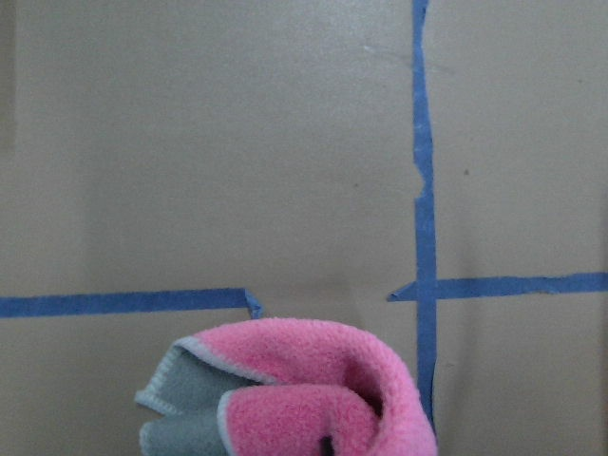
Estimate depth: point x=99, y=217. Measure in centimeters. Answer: It's about 20.7 centimeters away.
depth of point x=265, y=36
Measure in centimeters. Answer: Estimated at 21.0 centimeters.
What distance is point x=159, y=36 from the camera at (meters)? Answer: Point x=159, y=36 sits about 0.207 meters away.
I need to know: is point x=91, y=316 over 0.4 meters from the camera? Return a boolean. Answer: False
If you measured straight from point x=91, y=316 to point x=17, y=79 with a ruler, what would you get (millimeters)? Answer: Close to 116 millimeters.
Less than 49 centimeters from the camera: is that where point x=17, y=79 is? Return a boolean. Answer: True
